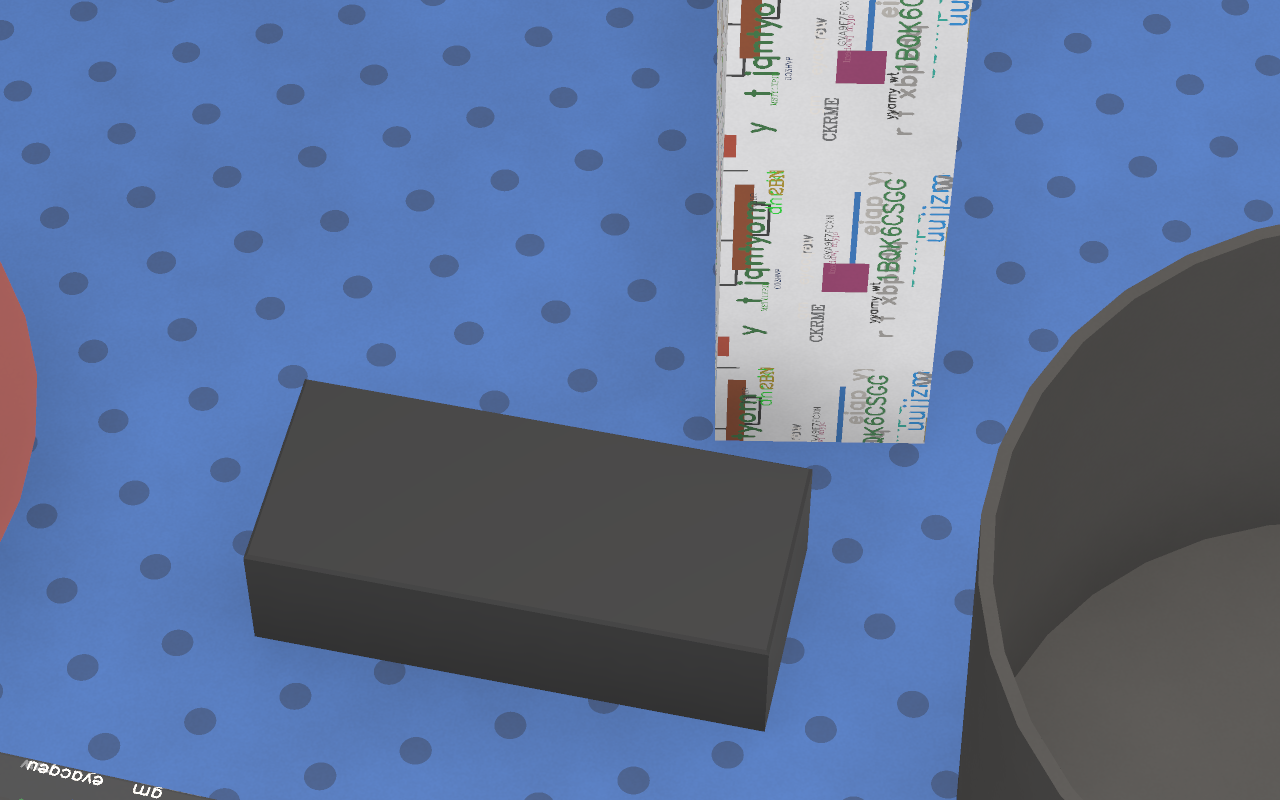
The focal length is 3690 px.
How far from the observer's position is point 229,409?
922 millimetres

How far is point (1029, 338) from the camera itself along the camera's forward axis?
0.936 m

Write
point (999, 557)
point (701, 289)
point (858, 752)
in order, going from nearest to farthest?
point (999, 557)
point (858, 752)
point (701, 289)

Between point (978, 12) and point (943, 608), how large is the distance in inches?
7.71

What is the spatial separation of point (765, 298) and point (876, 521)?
0.069 m

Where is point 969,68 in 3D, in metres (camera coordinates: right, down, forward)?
(0.089, -0.089, 0.991)

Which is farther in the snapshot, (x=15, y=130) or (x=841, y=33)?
(x=15, y=130)

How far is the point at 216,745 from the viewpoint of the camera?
863 mm

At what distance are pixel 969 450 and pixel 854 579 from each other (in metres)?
0.049

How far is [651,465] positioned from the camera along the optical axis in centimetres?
86.9

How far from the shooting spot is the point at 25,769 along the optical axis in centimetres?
59.6

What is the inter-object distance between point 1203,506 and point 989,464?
58mm

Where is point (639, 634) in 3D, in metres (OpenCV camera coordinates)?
(0.000, 0.054, 0.843)

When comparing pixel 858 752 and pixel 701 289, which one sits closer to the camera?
pixel 858 752

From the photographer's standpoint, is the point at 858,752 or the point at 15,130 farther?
the point at 15,130

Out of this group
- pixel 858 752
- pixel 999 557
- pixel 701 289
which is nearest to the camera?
pixel 999 557

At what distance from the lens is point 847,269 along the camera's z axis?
86.1 centimetres

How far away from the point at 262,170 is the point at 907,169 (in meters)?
0.211

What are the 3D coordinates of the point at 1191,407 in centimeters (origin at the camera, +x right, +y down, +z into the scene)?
(12.7, 0.2, 84.6)

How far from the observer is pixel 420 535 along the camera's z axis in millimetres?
857

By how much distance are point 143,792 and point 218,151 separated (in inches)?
15.85

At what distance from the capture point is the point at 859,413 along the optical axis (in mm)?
906

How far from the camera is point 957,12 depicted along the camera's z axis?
2.593ft
